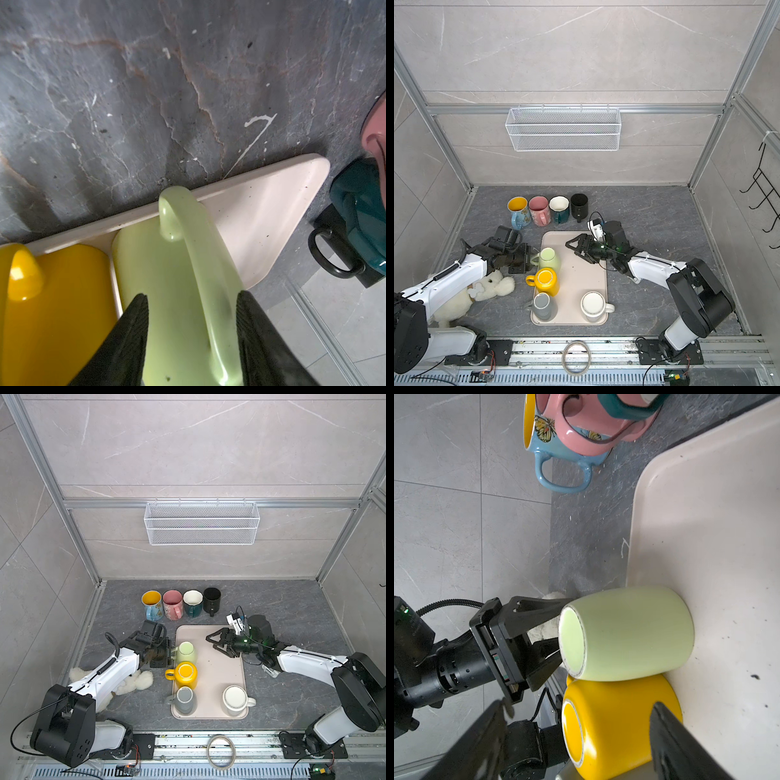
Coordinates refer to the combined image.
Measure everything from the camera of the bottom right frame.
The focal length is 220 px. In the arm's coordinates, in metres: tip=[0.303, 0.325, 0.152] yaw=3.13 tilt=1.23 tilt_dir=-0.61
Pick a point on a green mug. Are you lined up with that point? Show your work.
Green mug: pixel (630, 633)
Where the gripper would land, going straight down: (756, 671)
Error right in the image ≈ -0.054 m
Error up in the image ≈ 0.022 m
Image right, in the arm's axes = (cos(yaw), sin(yaw)) = (cos(3.13), sin(3.13)) = (-1.000, 0.012)
Image up, in the arm's axes = (-sin(yaw), cos(yaw)) = (-0.012, -1.000)
Move = error right × image right + error up × image up = -0.054 × (-1.000, 0.012) + 0.022 × (-0.012, -1.000) = (0.054, -0.023) m
Target = tip + move = (0.303, 0.325) + (0.054, -0.023) = (0.357, 0.302) m
Distance to move = √(0.054² + (-0.023)²) = 0.059 m
Lined up (within 0.02 m)? 0.059 ≥ 0.02, so no
